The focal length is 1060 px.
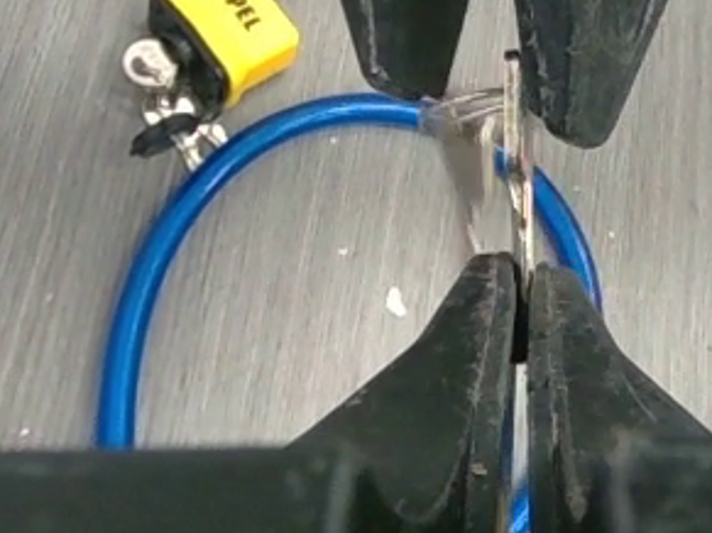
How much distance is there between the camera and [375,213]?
16.30 inches

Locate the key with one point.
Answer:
(519, 177)

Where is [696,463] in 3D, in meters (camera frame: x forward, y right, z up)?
(0.034, 0.011, -0.006)

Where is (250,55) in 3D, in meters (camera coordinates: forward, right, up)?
(0.392, -0.037, 0.078)

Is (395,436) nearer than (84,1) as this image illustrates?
Yes

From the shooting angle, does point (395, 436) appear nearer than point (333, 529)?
No

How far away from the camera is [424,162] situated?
0.424 metres

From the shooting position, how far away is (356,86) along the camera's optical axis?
0.427 meters

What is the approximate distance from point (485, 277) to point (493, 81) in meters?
0.321

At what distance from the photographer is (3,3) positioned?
16.05 inches

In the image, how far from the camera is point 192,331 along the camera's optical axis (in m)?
0.390

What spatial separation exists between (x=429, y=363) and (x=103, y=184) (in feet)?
1.020

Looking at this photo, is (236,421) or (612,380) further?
(236,421)

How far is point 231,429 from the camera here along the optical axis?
384 millimetres

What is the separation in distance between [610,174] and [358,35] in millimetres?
322

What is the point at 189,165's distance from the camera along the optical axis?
40.2 centimetres

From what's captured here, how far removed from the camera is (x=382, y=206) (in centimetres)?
41.5

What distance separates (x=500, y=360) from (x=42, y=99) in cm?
32.9
